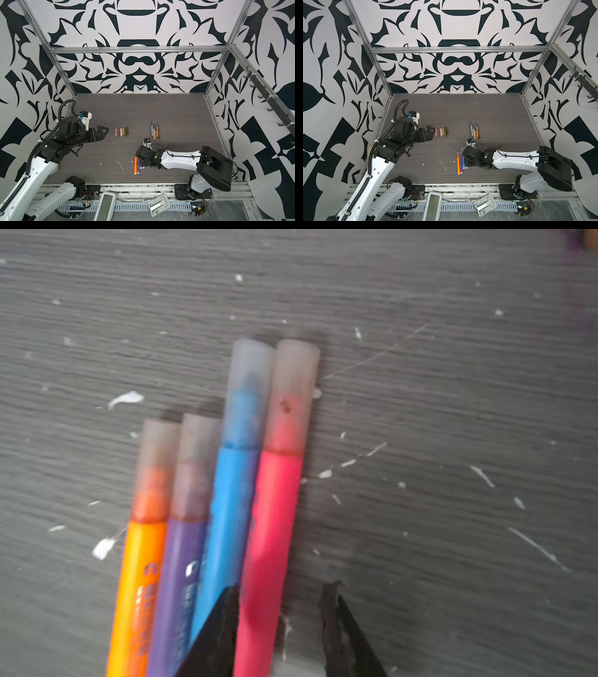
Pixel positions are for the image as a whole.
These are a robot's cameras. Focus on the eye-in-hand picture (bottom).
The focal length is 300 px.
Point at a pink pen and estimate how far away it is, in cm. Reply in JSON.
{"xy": [270, 531], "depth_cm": 10.2}
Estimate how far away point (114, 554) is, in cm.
12.9
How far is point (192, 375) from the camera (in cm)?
12.0
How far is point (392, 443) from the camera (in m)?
0.11
